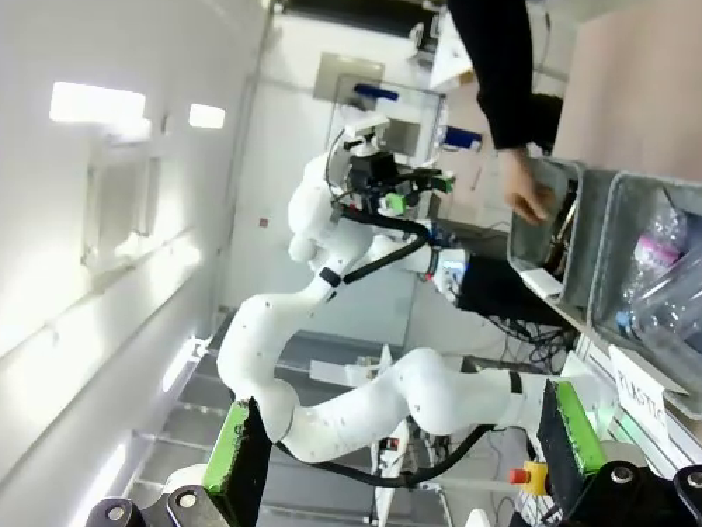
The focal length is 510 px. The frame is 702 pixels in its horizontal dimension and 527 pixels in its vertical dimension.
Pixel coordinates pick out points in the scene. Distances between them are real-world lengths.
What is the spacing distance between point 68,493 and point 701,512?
118.20 inches

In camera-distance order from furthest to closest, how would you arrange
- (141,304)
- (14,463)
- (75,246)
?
(141,304), (75,246), (14,463)

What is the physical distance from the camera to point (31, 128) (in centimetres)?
177.8

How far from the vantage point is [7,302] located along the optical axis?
179.4 centimetres

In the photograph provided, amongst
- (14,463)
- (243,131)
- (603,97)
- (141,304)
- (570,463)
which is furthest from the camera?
(243,131)

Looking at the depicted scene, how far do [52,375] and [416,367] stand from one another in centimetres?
204.0

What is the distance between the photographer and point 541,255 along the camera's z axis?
38.35 inches

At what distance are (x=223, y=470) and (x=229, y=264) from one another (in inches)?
220.44

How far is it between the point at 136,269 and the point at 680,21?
10.443ft

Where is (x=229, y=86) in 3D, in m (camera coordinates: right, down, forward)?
(-1.142, -1.641, 4.501)

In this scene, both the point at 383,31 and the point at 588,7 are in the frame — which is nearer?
the point at 588,7

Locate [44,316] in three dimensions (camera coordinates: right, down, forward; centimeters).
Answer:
(-143.8, 23.6, 209.4)

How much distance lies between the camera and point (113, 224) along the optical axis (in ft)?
8.902

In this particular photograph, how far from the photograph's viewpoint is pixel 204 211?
4.464 meters

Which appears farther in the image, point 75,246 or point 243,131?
point 243,131

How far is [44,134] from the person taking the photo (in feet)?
6.177

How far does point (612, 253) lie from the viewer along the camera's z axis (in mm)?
624

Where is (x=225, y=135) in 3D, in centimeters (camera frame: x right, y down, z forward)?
(-120.9, -122.0, 471.7)

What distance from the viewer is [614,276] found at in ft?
2.067

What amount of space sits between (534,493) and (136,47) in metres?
2.816

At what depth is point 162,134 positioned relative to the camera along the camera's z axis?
3.202 metres

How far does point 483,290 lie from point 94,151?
199.4 cm
